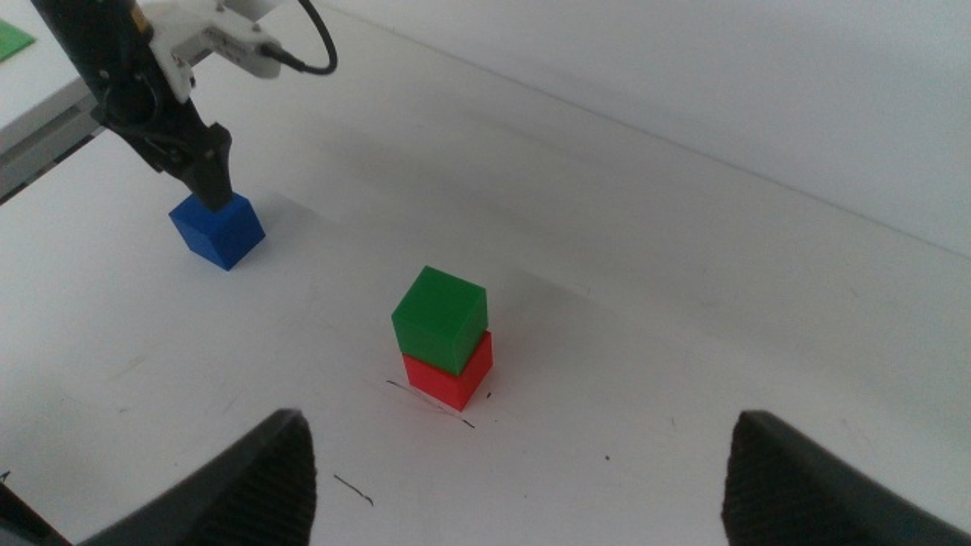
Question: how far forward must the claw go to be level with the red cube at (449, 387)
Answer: Still 356 millimetres.

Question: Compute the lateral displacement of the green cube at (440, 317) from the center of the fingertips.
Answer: Around 37 millimetres left.

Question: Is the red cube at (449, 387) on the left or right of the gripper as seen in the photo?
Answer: I'm going with left.

